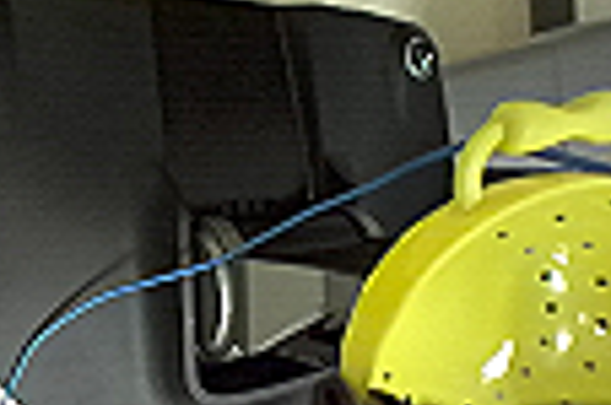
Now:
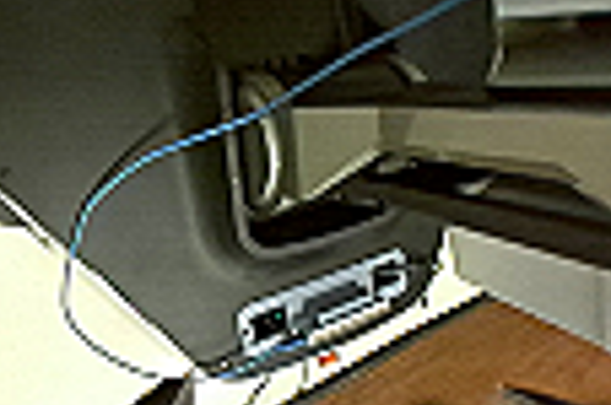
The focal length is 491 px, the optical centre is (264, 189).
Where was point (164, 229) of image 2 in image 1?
[110, 371]
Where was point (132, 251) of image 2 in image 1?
[72, 394]
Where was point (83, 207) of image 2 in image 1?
[24, 350]
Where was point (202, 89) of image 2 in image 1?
[164, 229]
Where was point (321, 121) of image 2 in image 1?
[272, 276]
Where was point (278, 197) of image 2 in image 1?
[229, 344]
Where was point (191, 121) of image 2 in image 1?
[150, 260]
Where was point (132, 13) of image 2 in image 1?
[104, 155]
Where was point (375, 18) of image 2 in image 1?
[341, 166]
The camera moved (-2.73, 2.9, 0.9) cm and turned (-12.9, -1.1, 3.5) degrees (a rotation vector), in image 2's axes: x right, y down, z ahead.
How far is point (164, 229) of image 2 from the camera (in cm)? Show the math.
Same point in image 1: (110, 371)
Lens distortion: small
Corrected for the turn = (110, 371) rotated by (12.9, 1.1, -3.5) degrees = (136, 261)
Parallax in y = 261 - 229 = 32 px
Pixels from centre = 261 - 189 = 72 px
Depth = (focal length × move down - pixels from centre × move ahead) / parallax = (491 × 2.9 - 72 × 0.9) / 32 = (1423.9 - 64.8) / 32 = 1359.1 / 32 = 42.5 cm
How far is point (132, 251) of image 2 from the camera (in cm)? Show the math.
Same point in image 1: (72, 394)
Lens distortion: small
Corrected for the turn = (72, 394) rotated by (12.9, 1.1, -3.5) degrees = (104, 283)
Parallax in y = 283 - 251 = 32 px
Pixels from centre = 283 - 189 = 94 px
Depth = (focal length × move down - pixels from centre × move ahead) / parallax = (491 × 2.9 - 94 × 0.9) / 32 = (1423.9 - 84.6) / 32 = 1339.3 / 32 = 41.9 cm
